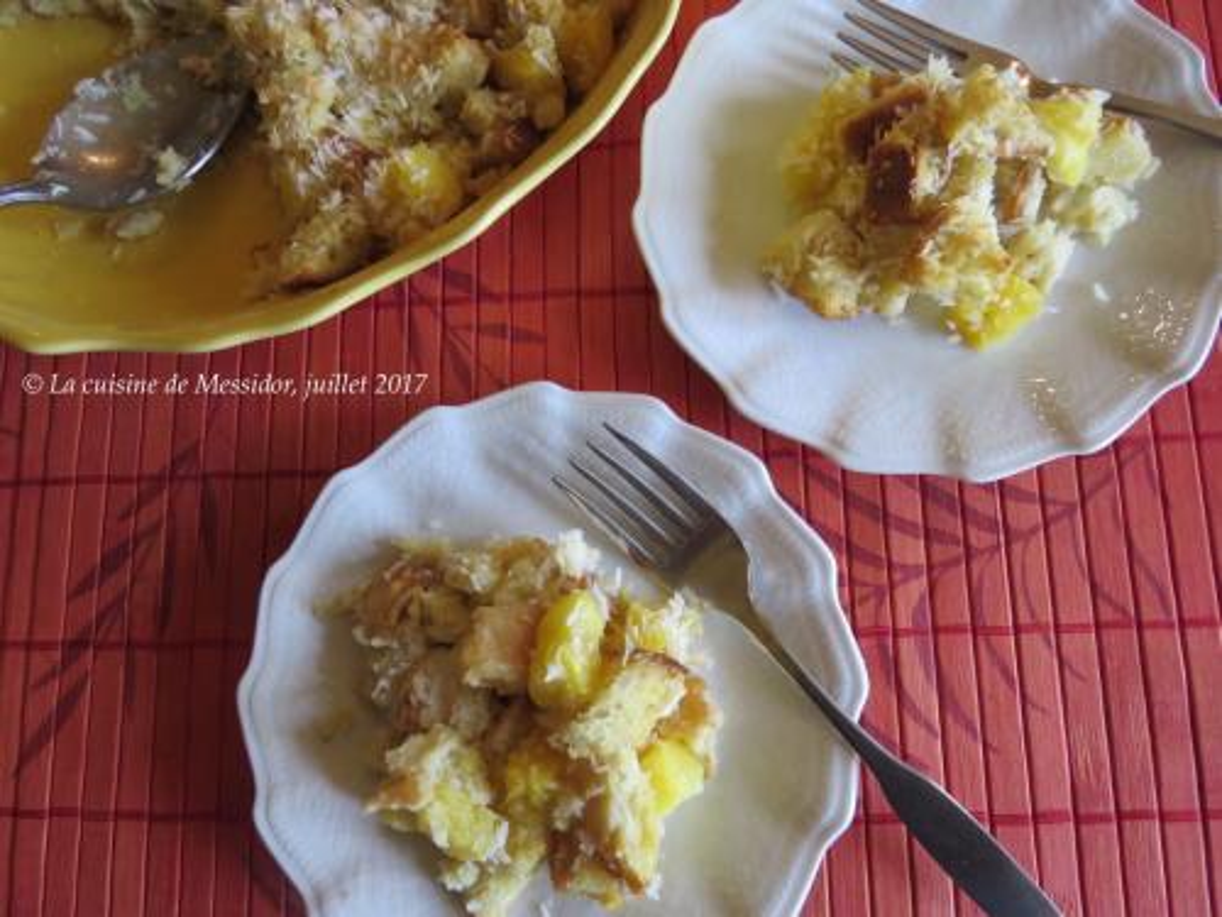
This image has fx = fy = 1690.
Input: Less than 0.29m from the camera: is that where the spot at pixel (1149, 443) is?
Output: No
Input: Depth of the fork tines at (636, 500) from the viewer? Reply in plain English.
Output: The fork tines at (636, 500) lies at roughly 0.478m from the camera.
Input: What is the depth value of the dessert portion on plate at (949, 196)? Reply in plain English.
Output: The dessert portion on plate at (949, 196) lies at roughly 0.476m from the camera.
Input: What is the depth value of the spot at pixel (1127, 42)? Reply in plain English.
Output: The spot at pixel (1127, 42) appears at a camera distance of 0.507m.
